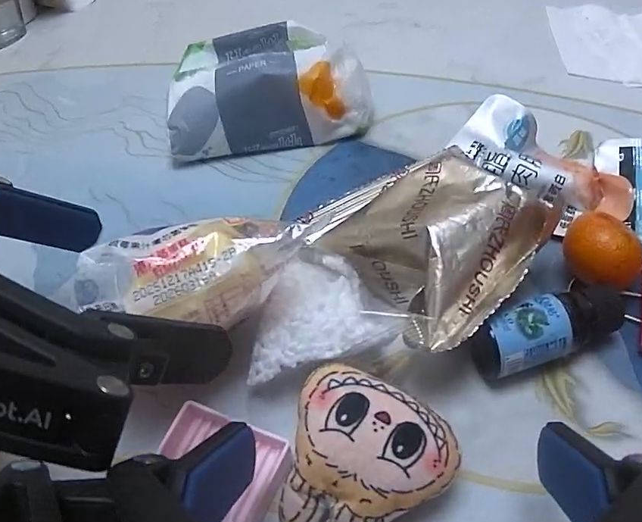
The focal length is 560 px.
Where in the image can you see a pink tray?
(261, 492)

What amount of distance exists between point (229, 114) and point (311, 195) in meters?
0.065

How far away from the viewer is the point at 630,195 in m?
0.246

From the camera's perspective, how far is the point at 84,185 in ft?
1.018

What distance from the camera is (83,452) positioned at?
0.103 meters

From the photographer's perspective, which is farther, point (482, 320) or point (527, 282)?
point (527, 282)

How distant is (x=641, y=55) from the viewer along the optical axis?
15.02 inches

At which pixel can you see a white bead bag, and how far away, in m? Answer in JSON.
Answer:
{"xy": [316, 328], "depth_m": 0.194}

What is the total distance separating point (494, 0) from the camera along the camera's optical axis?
0.466 metres

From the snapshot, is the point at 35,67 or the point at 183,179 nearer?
the point at 183,179

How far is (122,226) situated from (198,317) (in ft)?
0.419

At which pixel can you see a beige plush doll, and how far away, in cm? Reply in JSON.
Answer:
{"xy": [372, 449], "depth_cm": 15.4}

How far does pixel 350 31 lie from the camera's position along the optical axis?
1.392ft

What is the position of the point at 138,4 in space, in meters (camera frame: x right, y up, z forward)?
(-0.197, 0.266, 0.526)

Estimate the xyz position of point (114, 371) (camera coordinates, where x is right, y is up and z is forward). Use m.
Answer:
(-0.045, -0.023, 0.115)

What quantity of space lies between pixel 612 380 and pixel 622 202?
99 mm

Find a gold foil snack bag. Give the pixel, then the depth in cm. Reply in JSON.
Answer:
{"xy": [452, 245], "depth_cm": 19.7}

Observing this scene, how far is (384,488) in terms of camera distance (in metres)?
0.150

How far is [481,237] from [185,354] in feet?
0.364

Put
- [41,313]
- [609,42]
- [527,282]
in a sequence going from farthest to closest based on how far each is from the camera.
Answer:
[609,42] > [527,282] > [41,313]

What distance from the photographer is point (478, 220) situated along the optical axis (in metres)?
0.201

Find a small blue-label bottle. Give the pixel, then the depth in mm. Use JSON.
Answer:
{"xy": [543, 332], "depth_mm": 187}
